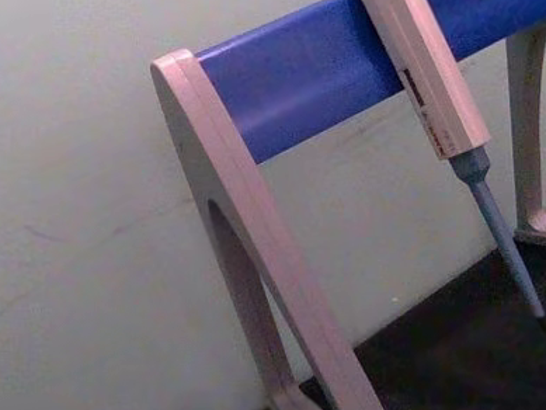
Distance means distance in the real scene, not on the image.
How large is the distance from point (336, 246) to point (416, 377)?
0.12 m

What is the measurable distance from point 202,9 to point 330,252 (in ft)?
0.70

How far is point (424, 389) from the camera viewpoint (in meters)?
0.36

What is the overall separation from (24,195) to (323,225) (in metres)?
0.23

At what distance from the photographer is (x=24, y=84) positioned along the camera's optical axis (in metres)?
0.37

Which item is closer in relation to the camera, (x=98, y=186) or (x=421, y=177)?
(x=98, y=186)

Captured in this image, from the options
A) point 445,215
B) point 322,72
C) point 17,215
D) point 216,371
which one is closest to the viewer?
point 322,72

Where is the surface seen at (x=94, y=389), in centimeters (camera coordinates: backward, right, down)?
(-40.5, -13.2, 13.6)

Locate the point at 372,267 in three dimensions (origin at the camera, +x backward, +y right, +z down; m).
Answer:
(-0.467, 0.082, 0.051)

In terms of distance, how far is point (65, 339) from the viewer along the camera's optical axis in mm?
393

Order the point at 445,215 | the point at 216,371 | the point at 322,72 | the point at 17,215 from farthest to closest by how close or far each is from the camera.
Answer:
the point at 445,215
the point at 216,371
the point at 17,215
the point at 322,72

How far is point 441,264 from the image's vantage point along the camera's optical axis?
49.0 centimetres

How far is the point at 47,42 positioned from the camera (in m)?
0.38

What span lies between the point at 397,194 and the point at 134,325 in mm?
235

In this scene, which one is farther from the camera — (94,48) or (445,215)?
(445,215)

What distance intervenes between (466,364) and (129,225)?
0.25 m

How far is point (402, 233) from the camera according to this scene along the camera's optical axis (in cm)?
47.2

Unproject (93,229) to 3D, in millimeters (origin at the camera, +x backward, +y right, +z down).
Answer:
(-398, -132, 18)

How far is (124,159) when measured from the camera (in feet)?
1.32

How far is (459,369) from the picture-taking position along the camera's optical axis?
1.200 ft

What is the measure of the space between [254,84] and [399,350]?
0.820ft

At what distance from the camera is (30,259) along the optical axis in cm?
38.4
